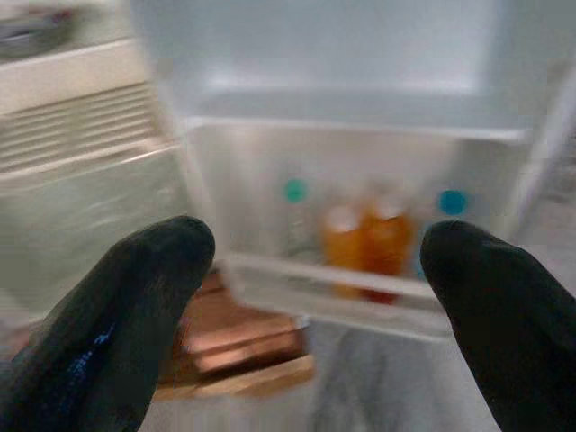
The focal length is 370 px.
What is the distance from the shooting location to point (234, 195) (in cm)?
47.6

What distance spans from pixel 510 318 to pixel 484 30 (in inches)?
11.81

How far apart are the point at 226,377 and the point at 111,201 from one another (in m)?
0.40

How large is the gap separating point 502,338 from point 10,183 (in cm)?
69.3

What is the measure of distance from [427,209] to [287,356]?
0.45 meters

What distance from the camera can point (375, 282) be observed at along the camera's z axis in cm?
45.2

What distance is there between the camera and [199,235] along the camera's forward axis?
0.10 metres

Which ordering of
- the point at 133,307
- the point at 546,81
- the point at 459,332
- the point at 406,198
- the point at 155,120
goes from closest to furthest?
the point at 133,307, the point at 459,332, the point at 546,81, the point at 406,198, the point at 155,120

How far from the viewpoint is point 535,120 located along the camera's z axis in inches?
10.61

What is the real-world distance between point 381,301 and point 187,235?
0.44 meters

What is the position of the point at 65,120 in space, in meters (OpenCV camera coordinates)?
(-0.413, -0.176, 0.666)

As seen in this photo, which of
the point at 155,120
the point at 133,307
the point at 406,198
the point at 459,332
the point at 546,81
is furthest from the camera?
the point at 155,120

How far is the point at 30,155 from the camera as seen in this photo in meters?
0.60

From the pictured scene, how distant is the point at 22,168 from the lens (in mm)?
579

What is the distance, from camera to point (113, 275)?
64 mm

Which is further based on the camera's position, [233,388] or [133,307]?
[233,388]

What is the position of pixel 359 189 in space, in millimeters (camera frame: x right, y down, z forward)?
(82, -31, 436)

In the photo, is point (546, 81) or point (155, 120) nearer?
point (546, 81)

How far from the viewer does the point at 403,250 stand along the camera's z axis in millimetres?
448

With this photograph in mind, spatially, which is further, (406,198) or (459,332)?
(406,198)

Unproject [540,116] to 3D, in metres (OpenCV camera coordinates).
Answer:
(0.183, -0.073, 0.265)

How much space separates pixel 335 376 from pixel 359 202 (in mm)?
462

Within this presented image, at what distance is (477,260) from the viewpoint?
7.7 cm
